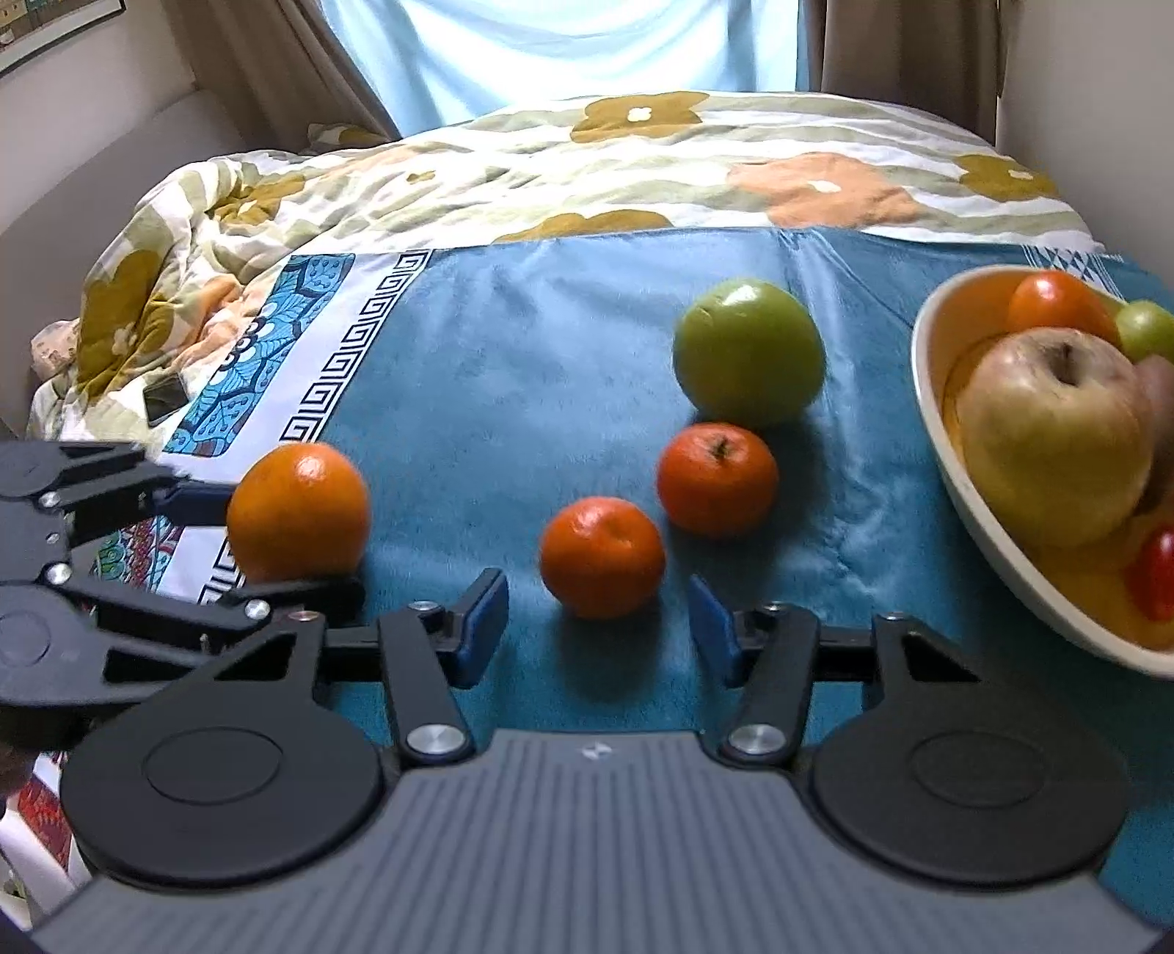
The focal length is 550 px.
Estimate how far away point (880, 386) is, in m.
0.208
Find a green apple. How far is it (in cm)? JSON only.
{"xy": [749, 353], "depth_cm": 17.9}
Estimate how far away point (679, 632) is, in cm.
16.1
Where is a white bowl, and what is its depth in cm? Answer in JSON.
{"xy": [932, 412], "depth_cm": 15.4}
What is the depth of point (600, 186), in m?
0.785
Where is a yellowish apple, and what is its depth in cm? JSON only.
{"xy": [1057, 434], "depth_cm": 11.2}
